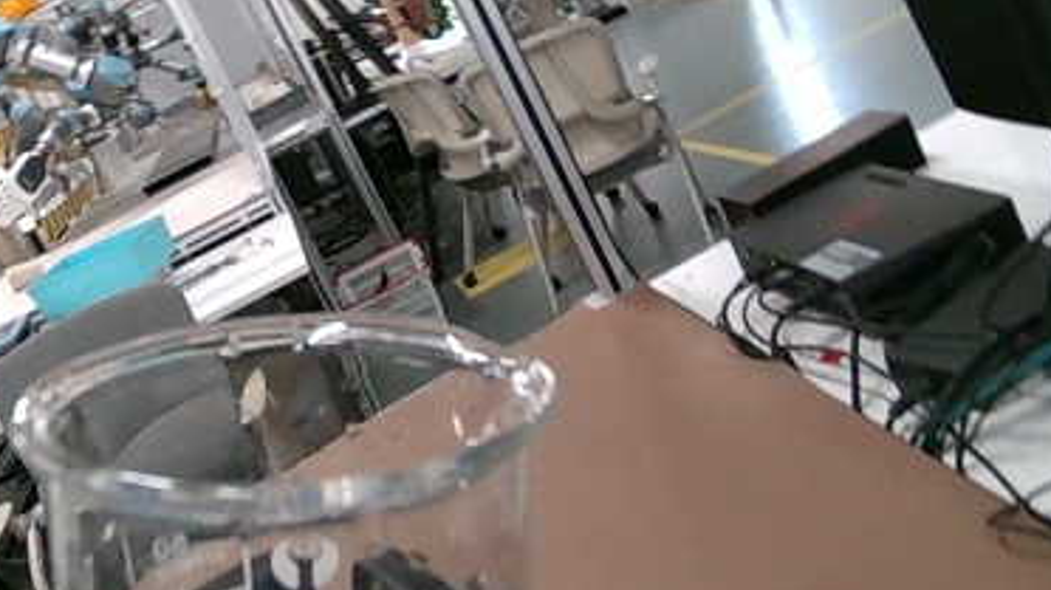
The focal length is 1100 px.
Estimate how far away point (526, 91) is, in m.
1.253
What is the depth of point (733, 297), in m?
1.140
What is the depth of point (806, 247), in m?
1.085
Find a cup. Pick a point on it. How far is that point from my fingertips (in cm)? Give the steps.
Where the fingertips would meet: at (344, 554), depth ≈ 16.4 cm
Cup: at (292, 577), depth ≈ 9.4 cm
Ahead = object depth - fingertip depth = 9.4 - 16.4 = -7.0 cm
Right of the fingertips ≈ 0.0 cm
Down from the fingertips ≈ -2.4 cm
Distance = sqrt(ahead^2 + right^2 + down^2) = sqrt((-7.0)^2 + 0.0^2 + (-2.4)^2) = 7.4 cm
